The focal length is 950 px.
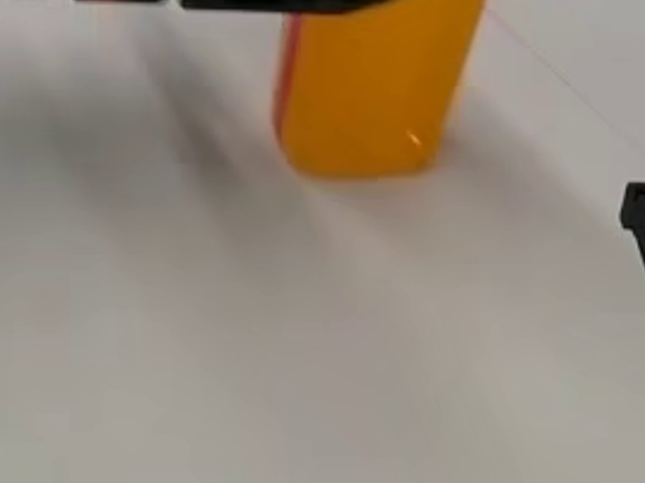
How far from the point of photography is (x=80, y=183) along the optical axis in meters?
0.295

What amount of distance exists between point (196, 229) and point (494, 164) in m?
0.113

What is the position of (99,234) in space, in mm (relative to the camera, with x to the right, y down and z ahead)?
(-66, -2, 281)

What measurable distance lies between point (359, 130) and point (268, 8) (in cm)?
6.5

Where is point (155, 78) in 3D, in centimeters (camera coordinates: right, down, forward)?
(-6.2, -6.1, 34.5)

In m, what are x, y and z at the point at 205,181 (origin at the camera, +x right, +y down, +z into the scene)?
(-0.038, -0.020, 0.308)

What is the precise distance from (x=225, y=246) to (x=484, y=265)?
0.262 feet

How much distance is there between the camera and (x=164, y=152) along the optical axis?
1.032 feet

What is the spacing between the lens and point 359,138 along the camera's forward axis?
0.318 meters

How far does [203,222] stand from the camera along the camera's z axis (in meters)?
0.294

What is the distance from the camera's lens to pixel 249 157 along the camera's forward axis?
322mm

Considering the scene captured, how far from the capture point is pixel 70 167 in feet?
0.985

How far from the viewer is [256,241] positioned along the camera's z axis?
291mm

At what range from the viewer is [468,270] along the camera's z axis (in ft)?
0.981

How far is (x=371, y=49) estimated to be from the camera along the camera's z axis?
29.8cm
